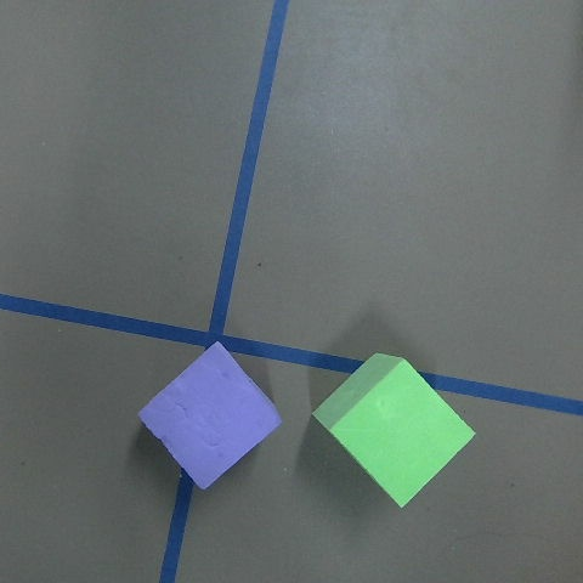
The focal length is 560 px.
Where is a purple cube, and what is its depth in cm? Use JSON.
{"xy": [213, 413], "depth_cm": 32.0}
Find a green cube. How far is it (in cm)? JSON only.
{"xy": [401, 431], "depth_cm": 31.9}
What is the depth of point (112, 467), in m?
0.38
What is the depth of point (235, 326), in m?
0.38
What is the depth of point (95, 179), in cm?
38.6
